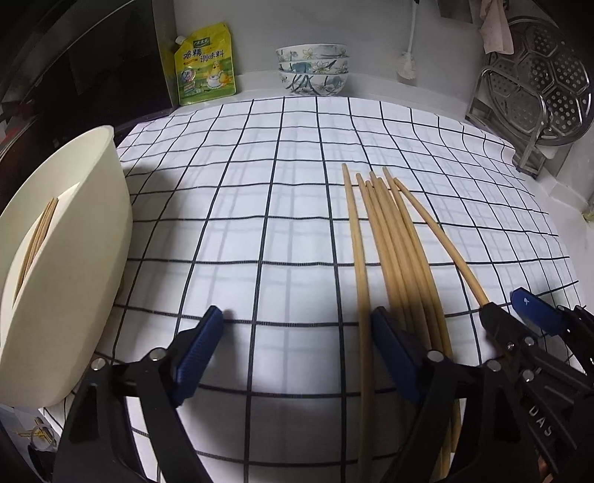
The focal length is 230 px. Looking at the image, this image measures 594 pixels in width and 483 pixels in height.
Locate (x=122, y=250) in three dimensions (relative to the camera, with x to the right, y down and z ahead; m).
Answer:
(-0.120, 0.001, 0.123)

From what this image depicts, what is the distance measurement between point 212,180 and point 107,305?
14.0cm

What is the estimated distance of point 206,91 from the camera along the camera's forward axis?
349 mm

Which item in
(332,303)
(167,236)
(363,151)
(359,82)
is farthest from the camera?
(359,82)

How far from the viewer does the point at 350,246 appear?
0.15m

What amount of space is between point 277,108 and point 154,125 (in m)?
0.20

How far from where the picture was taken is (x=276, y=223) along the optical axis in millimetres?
160

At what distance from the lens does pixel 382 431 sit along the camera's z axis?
0.265 ft

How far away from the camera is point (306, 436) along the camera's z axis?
0.268 feet

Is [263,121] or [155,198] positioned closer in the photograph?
[155,198]

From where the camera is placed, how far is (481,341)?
4.07 inches

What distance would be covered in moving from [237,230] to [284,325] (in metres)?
0.08

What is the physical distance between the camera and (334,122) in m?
0.26

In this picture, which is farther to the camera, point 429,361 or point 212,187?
point 212,187

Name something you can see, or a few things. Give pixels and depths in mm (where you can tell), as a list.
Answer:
- holder [74, 260]
- bowls [313, 70]: 255 mm
- seasoning pouch [205, 67]: 317 mm

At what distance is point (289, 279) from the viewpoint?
0.441 feet

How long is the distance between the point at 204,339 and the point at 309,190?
13.7 cm

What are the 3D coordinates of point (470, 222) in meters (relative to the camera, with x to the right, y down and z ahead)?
(0.160, -0.024, 0.164)
